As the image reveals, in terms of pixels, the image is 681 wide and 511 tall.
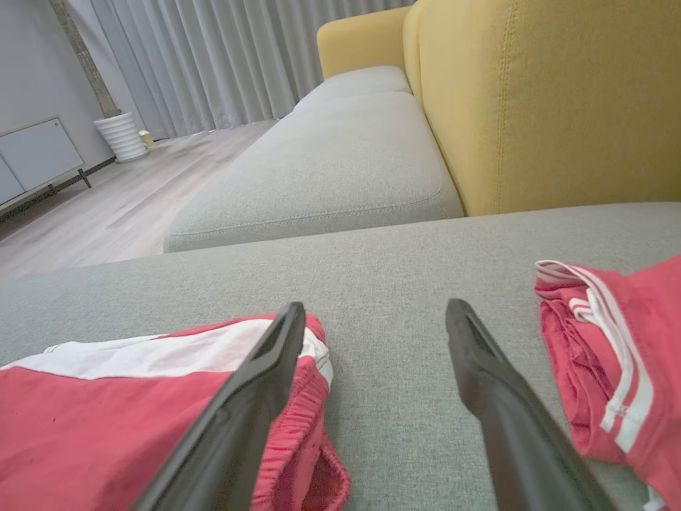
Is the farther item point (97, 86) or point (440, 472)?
point (97, 86)

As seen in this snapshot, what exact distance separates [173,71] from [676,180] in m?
4.152

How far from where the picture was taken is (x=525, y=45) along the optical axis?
0.405m

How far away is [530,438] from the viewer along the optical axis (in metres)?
0.059

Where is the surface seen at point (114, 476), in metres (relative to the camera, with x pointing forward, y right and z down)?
(0.155, -0.102, 0.099)

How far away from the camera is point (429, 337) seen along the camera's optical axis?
243 millimetres

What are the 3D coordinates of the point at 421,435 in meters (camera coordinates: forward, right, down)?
(0.186, 0.045, 0.101)

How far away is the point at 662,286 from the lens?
7.95 inches

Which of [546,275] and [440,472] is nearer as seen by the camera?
[440,472]

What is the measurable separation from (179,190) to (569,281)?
2260 millimetres

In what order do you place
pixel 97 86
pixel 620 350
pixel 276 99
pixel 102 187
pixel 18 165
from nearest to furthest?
pixel 620 350 → pixel 18 165 → pixel 102 187 → pixel 97 86 → pixel 276 99

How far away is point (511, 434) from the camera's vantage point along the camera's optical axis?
0.203 ft

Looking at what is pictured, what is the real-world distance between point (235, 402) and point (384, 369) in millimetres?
171

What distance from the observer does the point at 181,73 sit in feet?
11.897

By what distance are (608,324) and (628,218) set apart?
0.799ft

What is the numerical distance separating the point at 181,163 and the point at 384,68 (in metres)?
1.627

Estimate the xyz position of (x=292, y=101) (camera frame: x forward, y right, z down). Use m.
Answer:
(3.634, -0.466, -1.522)

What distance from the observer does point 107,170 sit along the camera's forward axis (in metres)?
3.119

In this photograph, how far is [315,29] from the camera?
3331mm

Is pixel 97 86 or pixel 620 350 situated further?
pixel 97 86

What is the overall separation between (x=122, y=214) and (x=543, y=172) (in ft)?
6.913

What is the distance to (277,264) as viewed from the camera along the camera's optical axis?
39.1 cm

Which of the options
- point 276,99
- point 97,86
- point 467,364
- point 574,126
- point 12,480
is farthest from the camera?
point 276,99
